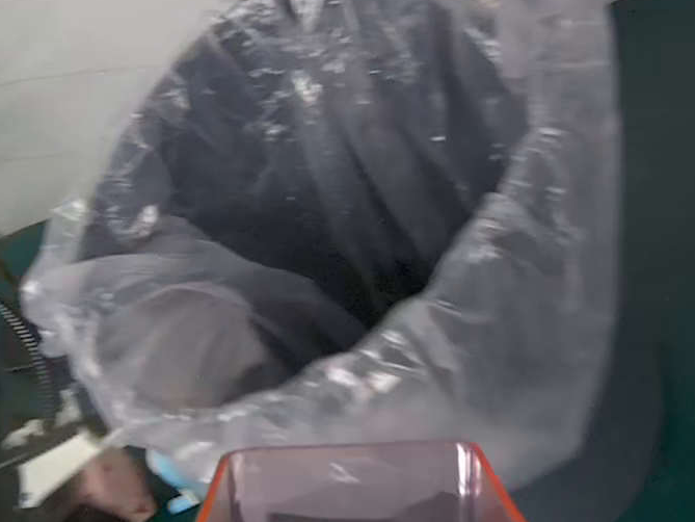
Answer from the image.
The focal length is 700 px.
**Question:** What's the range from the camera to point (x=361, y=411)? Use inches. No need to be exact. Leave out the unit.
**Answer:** 8

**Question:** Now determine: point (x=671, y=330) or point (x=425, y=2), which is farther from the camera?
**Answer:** point (x=671, y=330)

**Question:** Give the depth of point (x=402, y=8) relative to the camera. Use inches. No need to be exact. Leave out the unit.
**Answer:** 13

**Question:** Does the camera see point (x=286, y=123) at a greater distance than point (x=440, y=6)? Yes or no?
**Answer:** Yes

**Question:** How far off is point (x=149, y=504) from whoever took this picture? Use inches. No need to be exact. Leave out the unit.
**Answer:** 21

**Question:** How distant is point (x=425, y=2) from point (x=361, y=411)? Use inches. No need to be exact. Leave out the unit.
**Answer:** 8

